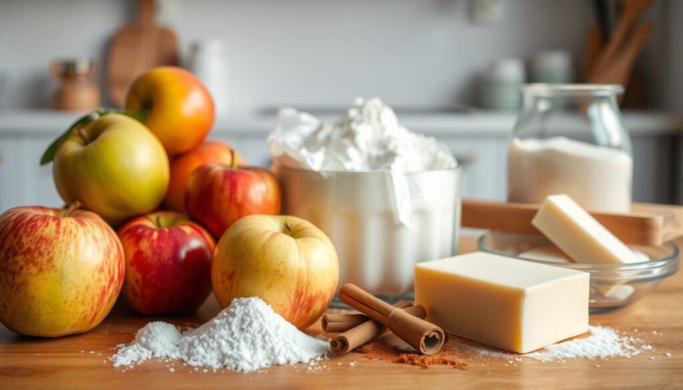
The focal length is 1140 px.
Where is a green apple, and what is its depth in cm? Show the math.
Position in the image: (113, 168)
Opposite edges: (55, 156), (167, 180)
Size in pixels = √((167 − 55)² + (180 − 156)²) = 115 px
Actual size ≈ 7.8 cm
Depth = focal length × actual size ÷ size in pixels = 1140 × 7.8 ÷ 115 = 77.3 cm
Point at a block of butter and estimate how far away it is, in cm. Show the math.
Position in the image: (504, 300)
Opposite edges: (415, 287), (587, 312)
Size in pixels = √((587 − 415)² + (312 − 287)²) = 174 px
Actual size ≈ 10.9 cm
Depth = focal length × actual size ÷ size in pixels = 1140 × 10.9 ÷ 174 = 71.4 cm
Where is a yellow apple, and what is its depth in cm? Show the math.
Position in the image: (277, 266)
Opposite edges: (217, 248), (335, 283)
Size in pixels = √((335 − 217)² + (283 − 248)²) = 123 px
Actual size ≈ 7.8 cm
Depth = focal length × actual size ÷ size in pixels = 1140 × 7.8 ÷ 123 = 72.3 cm
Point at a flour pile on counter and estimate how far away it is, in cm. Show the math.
Position in the image: (226, 341)
Opposite edges: (111, 357), (324, 341)
Size in pixels = √((324 − 111)² + (357 − 341)²) = 214 px
Actual size ≈ 12.7 cm
Depth = focal length × actual size ÷ size in pixels = 1140 × 12.7 ÷ 214 = 67.7 cm
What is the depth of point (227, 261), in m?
0.717
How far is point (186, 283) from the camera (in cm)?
75.5
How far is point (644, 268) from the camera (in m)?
0.765
